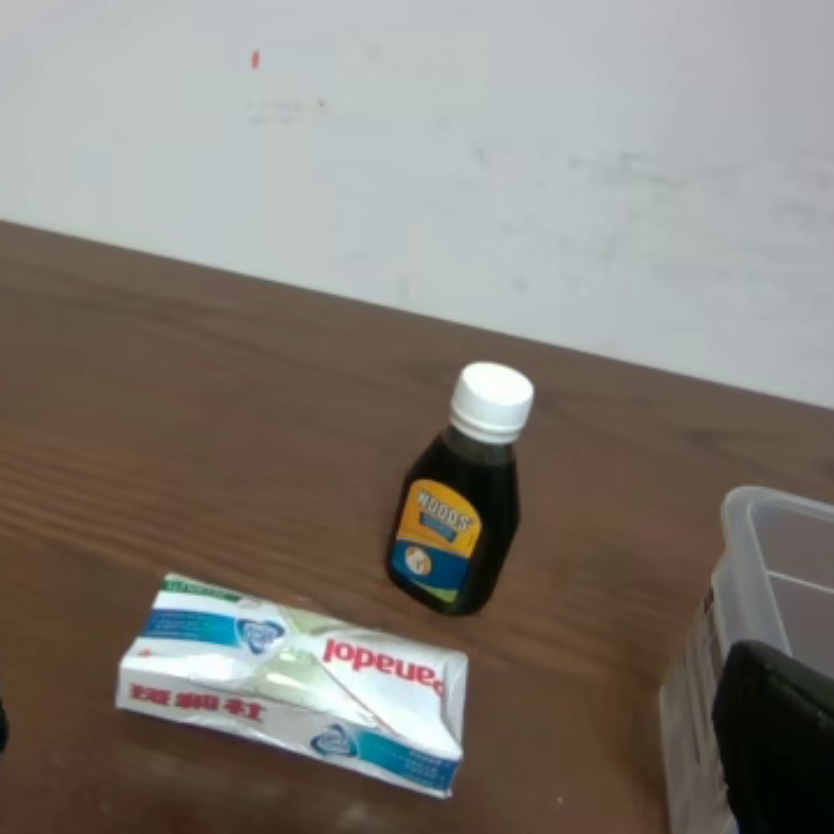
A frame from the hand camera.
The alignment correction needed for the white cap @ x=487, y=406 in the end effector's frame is 56 mm to the right and 51 mm down.
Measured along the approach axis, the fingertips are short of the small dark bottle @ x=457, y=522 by 193 mm.
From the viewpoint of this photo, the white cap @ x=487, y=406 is 290 mm away.
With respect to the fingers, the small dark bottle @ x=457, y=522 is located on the right.
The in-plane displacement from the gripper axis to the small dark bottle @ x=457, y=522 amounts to 48 mm to the right and 105 mm down.
